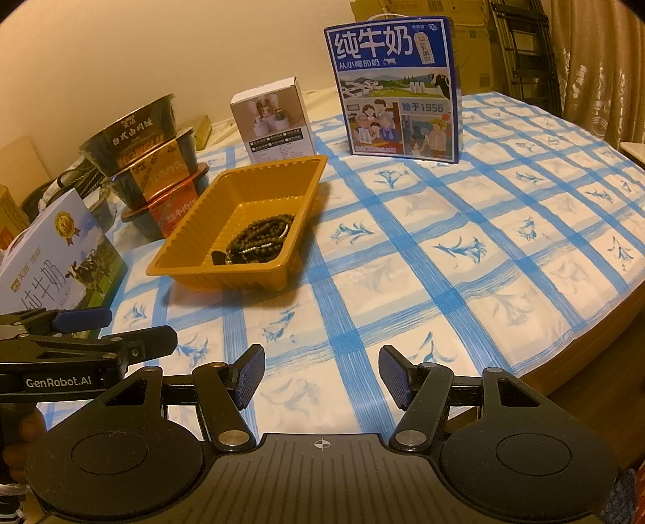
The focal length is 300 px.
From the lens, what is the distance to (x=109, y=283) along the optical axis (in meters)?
0.45

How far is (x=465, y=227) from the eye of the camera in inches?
14.47

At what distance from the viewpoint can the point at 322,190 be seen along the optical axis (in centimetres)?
51.7

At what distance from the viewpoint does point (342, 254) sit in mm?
391

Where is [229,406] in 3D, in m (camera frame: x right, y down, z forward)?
(-0.023, 0.032, 0.069)

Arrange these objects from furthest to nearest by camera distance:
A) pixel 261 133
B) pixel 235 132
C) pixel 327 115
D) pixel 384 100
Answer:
1. pixel 235 132
2. pixel 327 115
3. pixel 261 133
4. pixel 384 100

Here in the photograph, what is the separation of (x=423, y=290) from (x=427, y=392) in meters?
0.26

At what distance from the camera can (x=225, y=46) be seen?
959 mm

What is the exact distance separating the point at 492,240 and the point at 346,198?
24.3 cm

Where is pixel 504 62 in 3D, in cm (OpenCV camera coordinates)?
(92.5, -109.9, 101.5)

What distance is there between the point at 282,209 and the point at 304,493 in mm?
491

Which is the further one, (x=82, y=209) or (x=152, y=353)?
(x=82, y=209)

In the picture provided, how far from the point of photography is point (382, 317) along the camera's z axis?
305 mm

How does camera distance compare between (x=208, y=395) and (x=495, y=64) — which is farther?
(x=495, y=64)

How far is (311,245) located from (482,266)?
22.9 centimetres

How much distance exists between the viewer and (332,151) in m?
0.64

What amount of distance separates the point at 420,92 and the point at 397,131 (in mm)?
98

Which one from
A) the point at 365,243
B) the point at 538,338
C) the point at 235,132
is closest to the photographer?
the point at 538,338

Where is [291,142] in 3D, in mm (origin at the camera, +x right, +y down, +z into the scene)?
(-61, -275, 565)

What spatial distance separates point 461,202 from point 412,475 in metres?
0.44

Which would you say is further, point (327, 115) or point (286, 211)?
point (327, 115)

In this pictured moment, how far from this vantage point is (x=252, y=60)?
3.421 ft

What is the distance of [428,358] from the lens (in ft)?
0.85
